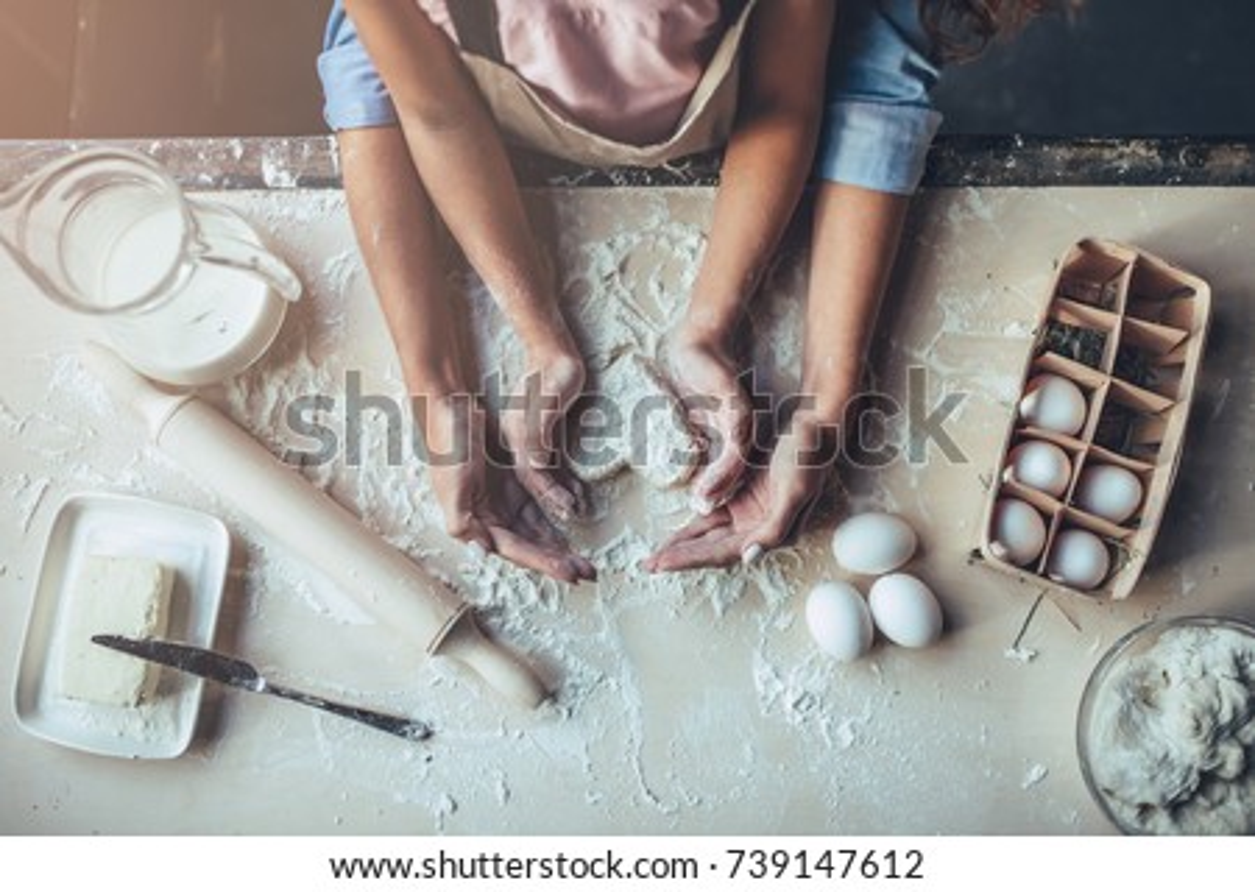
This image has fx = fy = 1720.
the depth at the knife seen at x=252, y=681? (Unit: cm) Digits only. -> 116.2
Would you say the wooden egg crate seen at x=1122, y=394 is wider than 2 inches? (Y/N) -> Y
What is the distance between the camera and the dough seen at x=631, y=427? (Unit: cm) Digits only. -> 117.1
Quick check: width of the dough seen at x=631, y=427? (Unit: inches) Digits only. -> 3.4
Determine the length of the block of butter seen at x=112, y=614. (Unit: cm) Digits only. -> 9.8
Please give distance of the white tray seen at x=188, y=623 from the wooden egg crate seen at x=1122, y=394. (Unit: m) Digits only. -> 0.647
